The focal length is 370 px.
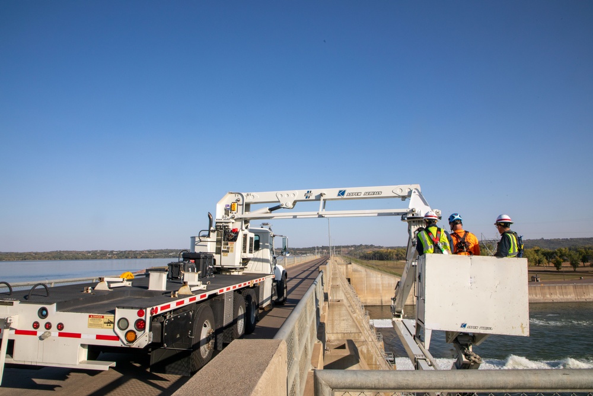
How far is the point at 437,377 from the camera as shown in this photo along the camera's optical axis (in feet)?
6.77

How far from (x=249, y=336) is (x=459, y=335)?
18.3 feet

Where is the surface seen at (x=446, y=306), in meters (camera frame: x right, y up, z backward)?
(2.13, -1.54, -5.30)

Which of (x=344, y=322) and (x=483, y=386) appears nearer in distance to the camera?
(x=483, y=386)

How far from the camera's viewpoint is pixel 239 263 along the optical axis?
1171cm

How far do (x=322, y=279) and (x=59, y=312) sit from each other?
12.4 meters

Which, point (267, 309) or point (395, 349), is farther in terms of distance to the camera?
point (395, 349)

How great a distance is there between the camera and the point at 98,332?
475cm

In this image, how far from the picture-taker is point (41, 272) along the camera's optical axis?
1856cm

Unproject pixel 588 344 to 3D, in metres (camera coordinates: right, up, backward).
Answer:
(25.41, -12.74, -32.44)

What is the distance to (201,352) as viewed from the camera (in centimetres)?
639

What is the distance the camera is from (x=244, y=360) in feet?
8.65

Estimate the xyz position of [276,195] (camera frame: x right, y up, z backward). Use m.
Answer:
(-0.66, 0.10, -12.31)

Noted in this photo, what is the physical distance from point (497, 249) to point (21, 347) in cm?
691

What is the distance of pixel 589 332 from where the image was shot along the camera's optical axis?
3734 cm

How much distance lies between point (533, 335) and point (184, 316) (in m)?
40.8

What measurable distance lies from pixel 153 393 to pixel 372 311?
174 feet

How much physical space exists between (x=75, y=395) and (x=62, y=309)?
142 centimetres

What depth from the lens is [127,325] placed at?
471 cm

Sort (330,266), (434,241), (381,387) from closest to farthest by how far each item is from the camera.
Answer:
(381,387) < (434,241) < (330,266)

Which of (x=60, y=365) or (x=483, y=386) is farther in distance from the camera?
(x=60, y=365)

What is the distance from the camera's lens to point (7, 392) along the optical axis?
5.43 metres

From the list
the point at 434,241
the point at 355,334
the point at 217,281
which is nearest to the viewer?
the point at 434,241
